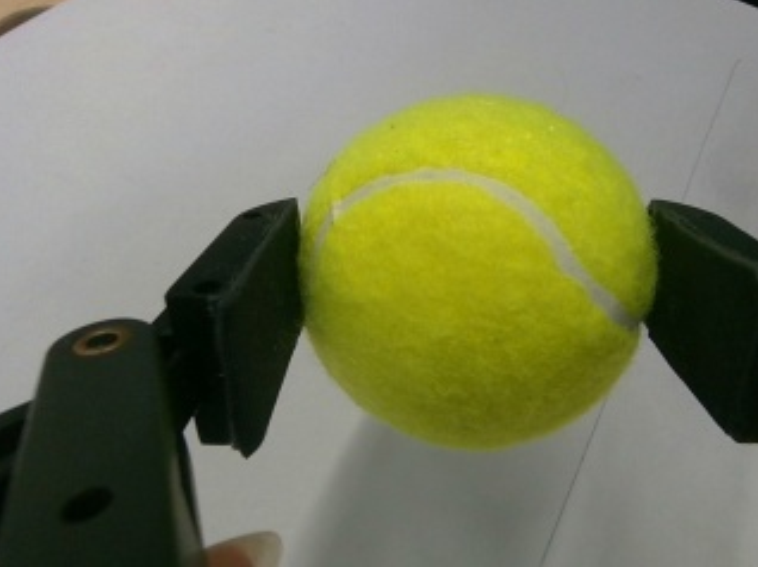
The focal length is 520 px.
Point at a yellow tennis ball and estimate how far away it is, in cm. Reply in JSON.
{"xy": [477, 275], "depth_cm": 8.6}
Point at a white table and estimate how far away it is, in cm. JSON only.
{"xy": [113, 139], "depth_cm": 21.2}
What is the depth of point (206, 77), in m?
0.235
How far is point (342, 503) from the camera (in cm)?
15.4
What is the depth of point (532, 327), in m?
0.088
